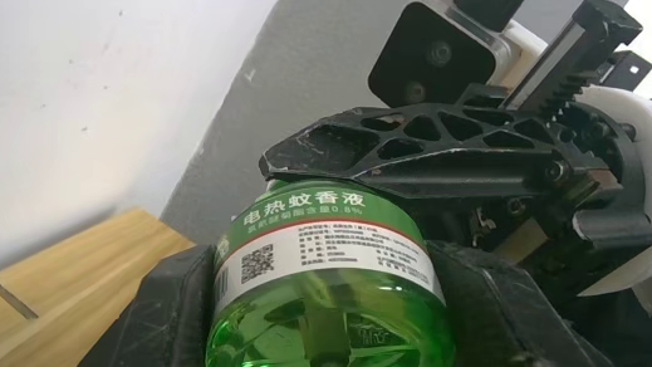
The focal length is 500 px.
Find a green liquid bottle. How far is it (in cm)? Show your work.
Pixel: (332, 337)
Edge pixels: (215, 304), (444, 304)
Size in the image = 444 - 215 = 229 px
Physical size ≈ 3.7 cm
Distance from the camera = focal length × physical size / size in the image = 500 × 3.7 / 229 = 8.1 cm
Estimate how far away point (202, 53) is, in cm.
52.4
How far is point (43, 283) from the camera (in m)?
0.359
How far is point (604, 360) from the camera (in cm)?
6.2
